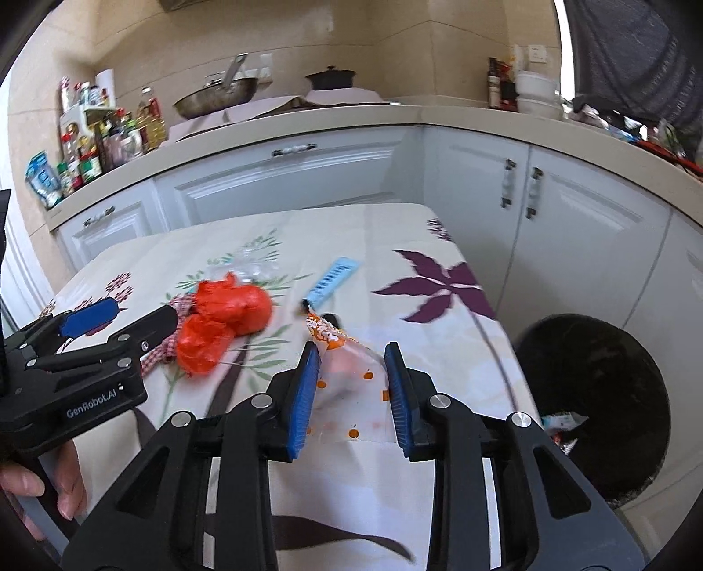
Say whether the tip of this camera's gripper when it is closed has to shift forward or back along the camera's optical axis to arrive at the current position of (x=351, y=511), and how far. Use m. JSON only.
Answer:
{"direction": "back", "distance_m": 0.024}

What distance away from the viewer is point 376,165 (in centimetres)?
77.2

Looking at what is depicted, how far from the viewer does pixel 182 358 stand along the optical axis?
0.526 ft

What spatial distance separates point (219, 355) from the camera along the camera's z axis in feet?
0.587

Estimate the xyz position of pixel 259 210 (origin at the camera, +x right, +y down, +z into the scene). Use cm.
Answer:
(-26.3, -20.6, 71.0)

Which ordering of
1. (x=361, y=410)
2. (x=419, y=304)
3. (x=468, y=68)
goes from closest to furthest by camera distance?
(x=361, y=410) → (x=419, y=304) → (x=468, y=68)

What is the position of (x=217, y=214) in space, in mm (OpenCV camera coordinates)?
(-374, -191, 667)

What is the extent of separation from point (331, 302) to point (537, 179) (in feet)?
1.677

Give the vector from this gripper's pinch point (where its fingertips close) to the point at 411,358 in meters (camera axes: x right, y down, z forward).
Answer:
(0.041, 0.018, 0.059)

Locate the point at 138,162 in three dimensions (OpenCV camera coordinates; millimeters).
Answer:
(-551, -310, 480)

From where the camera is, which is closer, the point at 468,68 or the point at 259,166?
the point at 259,166

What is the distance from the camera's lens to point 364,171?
768 mm

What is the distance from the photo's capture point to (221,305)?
19.0 cm

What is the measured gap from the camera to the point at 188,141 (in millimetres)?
518

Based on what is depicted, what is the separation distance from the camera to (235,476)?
0.047 meters

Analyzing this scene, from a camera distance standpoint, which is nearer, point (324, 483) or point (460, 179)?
point (324, 483)

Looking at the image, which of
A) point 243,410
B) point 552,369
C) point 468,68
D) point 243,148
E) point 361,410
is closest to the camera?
point 243,410

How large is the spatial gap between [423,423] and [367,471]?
8.3 centimetres

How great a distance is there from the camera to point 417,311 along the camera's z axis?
8.97 inches

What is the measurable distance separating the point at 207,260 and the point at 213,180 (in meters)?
0.401

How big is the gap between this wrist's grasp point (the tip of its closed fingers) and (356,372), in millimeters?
14

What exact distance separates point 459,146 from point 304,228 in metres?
0.536

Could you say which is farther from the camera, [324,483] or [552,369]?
[552,369]

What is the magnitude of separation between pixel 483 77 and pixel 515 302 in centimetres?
88.2

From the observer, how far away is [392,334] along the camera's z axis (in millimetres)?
209

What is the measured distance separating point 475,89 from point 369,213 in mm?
861

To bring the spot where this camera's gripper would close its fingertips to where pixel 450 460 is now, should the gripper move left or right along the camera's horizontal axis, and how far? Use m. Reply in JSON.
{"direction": "right", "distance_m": 0.023}
